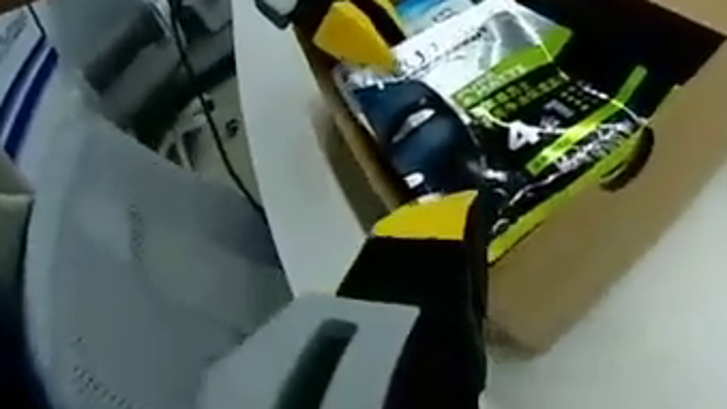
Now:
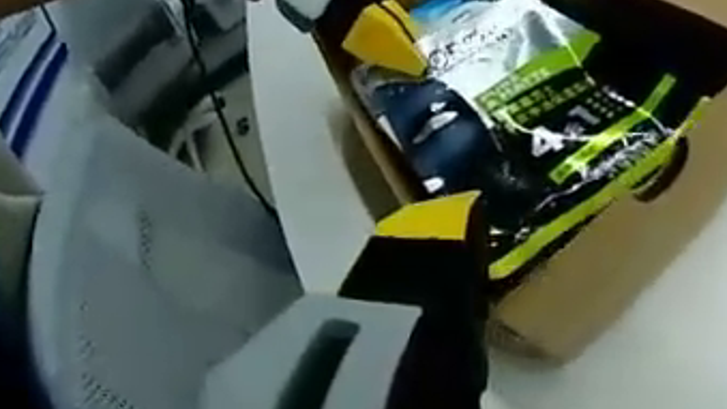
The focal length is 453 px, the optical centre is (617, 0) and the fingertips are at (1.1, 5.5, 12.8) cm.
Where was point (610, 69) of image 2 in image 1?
[583, 64]
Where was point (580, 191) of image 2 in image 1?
[555, 182]
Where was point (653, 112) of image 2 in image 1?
[626, 103]
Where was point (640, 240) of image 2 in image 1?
[610, 230]
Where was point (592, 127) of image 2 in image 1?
[567, 120]
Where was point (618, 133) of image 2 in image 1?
[592, 125]
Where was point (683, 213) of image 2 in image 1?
[654, 204]
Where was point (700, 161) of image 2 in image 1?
[666, 152]
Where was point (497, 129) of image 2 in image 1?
[474, 125]
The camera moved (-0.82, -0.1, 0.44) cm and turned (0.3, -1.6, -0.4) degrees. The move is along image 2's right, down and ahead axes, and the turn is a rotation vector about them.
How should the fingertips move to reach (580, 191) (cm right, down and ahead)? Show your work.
In image 1: (555, 182)
Lens distortion: too large to triangulate
Estimated depth ≈ 16.3 cm
Right of the camera ≈ -1.5 cm
Down from the camera ≈ 7.4 cm
Offset = (right, down, depth) − fingertips = (-1.5, 7.4, 16.3) − (1.1, 5.5, 12.8) = (-2.6, 1.9, 3.5) cm
Between the fingers? no
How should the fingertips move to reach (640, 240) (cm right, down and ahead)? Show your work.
In image 1: (610, 230)
Lens distortion: too large to triangulate
Estimated depth ≈ 15.4 cm
Right of the camera ≈ 0.8 cm
Down from the camera ≈ 9.1 cm
Offset = (right, down, depth) − fingertips = (0.8, 9.1, 15.4) − (1.1, 5.5, 12.8) = (-0.3, 3.6, 2.6) cm
Between the fingers? no
